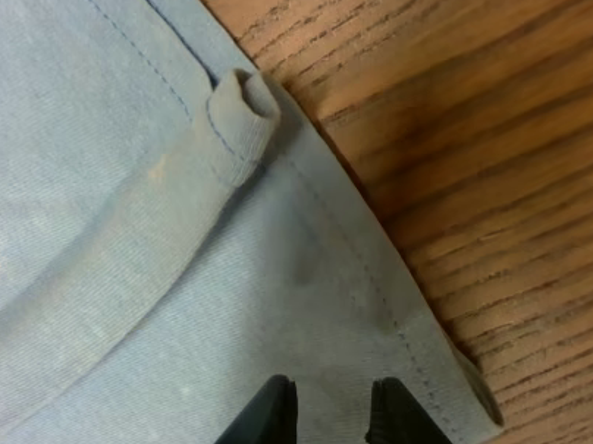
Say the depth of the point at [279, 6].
106mm

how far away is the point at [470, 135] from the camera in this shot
106mm

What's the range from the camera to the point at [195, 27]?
110mm

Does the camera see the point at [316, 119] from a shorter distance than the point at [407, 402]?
no

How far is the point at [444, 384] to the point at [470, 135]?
64mm

